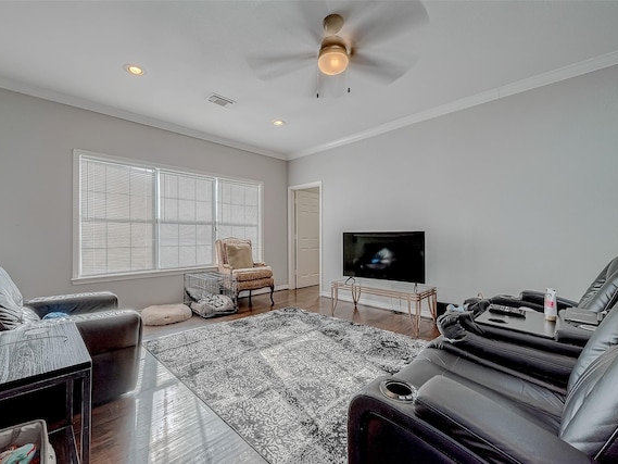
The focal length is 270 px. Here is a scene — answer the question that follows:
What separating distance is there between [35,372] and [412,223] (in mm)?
4024

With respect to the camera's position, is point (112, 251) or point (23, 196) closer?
point (23, 196)

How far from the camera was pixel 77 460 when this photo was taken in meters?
1.25

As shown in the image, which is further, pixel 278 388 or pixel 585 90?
pixel 585 90

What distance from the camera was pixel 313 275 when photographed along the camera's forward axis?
624 cm

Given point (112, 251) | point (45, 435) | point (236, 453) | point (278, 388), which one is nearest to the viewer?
point (45, 435)

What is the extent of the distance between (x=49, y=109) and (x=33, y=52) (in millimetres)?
925

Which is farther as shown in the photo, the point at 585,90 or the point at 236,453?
the point at 585,90

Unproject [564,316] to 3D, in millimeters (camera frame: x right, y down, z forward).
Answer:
(1545, 515, 1716)

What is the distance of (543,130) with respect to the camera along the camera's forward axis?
3.07 meters

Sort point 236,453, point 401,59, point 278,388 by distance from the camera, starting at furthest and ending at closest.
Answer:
1. point 401,59
2. point 278,388
3. point 236,453

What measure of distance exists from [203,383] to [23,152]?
3.33 metres

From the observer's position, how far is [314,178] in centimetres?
538

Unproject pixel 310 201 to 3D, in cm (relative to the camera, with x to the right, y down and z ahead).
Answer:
(1, -69, 623)

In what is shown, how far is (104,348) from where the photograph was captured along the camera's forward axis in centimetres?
178

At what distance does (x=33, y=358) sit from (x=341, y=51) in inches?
105

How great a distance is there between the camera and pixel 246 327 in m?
3.35

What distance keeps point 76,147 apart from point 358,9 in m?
3.63

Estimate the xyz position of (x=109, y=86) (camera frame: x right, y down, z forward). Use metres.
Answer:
(-2.31, -1.68, 3.06)

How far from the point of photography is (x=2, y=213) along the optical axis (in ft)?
9.42

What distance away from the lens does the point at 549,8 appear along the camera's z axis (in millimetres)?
2094

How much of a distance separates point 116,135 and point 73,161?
650mm

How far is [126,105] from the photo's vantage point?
139 inches
